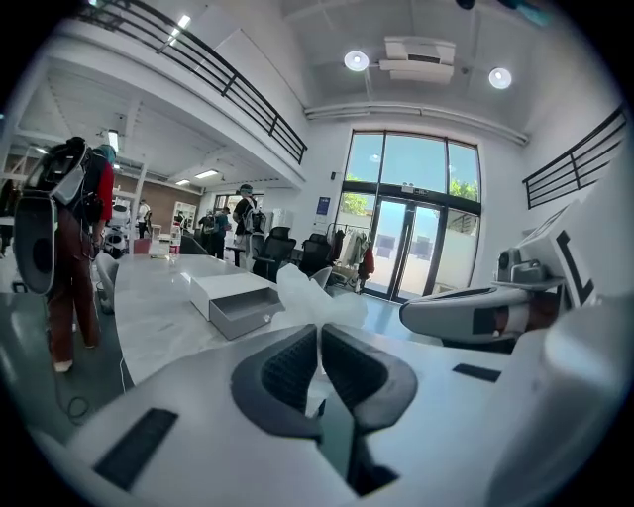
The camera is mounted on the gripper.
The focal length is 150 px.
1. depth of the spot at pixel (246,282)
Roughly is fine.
0.5 meters
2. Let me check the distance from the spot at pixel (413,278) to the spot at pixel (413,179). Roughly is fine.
2.4 meters
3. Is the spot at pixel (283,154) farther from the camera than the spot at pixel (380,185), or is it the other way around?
the spot at pixel (380,185)
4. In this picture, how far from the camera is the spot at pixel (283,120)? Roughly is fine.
2.7 meters
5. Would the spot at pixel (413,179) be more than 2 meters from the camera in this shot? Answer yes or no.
yes
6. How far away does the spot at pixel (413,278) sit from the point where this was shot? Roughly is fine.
3.1 meters
